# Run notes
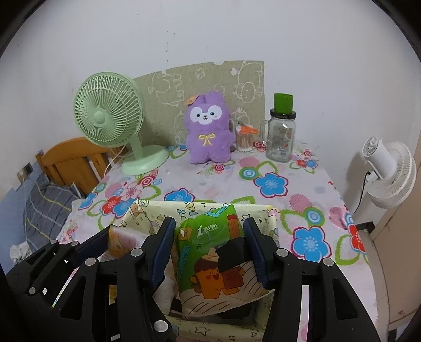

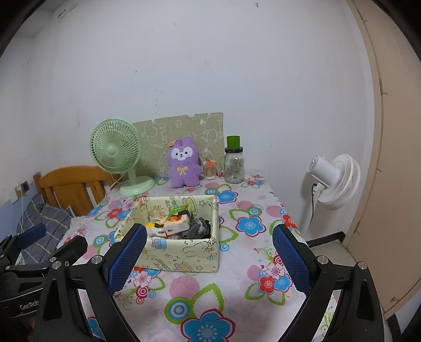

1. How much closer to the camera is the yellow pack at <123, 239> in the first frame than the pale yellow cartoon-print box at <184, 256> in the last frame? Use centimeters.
14.9 cm
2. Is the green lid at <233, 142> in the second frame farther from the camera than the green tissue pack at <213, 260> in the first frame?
Yes
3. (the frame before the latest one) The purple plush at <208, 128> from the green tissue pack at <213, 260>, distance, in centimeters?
38.1 cm
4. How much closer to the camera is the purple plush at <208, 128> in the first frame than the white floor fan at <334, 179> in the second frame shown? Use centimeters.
15.8 cm
